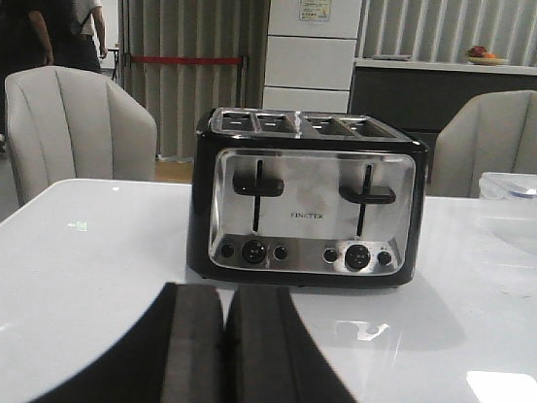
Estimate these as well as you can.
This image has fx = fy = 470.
Q1. Could you tell me the width of the black-and-chrome four-slot toaster?
A: 43 mm
B: 77 mm
C: 249 mm
D: 138 mm
A1. C

Q2. distance from camera to the black-and-chrome four-slot toaster?
A: 256 mm
B: 513 mm
A2. B

